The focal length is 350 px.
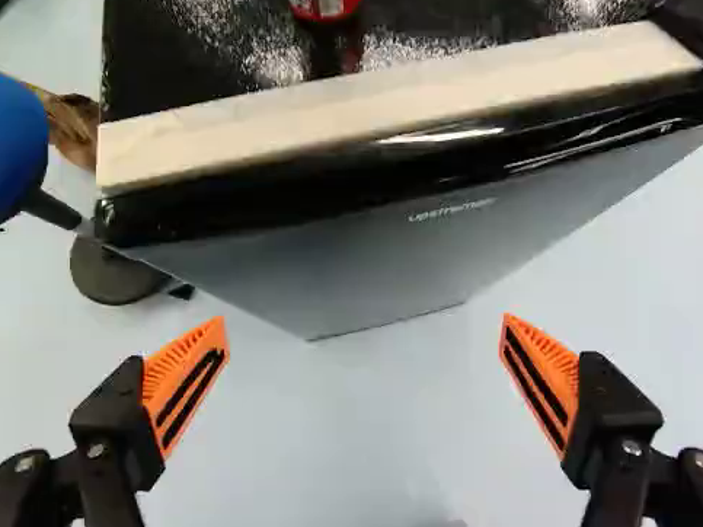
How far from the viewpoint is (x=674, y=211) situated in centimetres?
106.1

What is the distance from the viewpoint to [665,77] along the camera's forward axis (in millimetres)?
234

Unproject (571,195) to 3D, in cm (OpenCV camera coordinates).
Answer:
(20.2, -6.2, 31.2)

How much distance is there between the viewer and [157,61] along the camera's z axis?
0.831 ft

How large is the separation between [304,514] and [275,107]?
94.7 centimetres

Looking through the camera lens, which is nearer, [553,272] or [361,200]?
[361,200]

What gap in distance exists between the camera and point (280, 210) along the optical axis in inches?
9.28

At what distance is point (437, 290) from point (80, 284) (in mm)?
942

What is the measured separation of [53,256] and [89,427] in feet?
4.20

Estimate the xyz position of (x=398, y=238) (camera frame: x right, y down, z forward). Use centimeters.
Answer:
(4.2, -2.3, 31.2)

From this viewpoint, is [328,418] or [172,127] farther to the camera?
[328,418]

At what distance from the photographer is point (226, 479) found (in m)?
0.89

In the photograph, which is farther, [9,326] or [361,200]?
[9,326]

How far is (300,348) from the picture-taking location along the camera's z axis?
97.7cm

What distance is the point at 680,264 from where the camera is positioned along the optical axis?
3.319 ft

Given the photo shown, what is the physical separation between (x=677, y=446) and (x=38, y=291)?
5.976 feet

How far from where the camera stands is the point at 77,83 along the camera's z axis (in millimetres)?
1276

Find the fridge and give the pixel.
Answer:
(390, 278)
